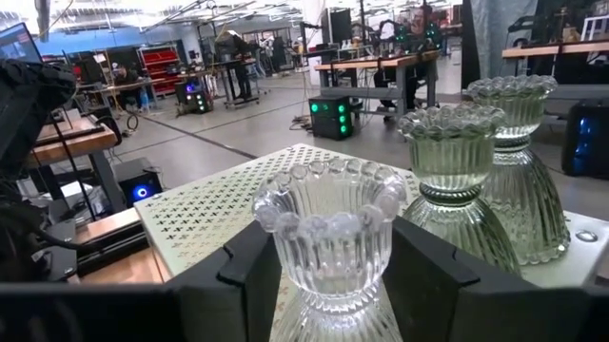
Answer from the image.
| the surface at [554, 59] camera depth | 7.8 ft |
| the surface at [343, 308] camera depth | 0.3 ft |
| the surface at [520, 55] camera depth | 8.1 ft |
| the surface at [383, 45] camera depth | 11.3 ft |
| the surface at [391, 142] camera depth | 10.9 ft |
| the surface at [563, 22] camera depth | 8.0 ft |
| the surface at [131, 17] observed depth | 18.1 ft |
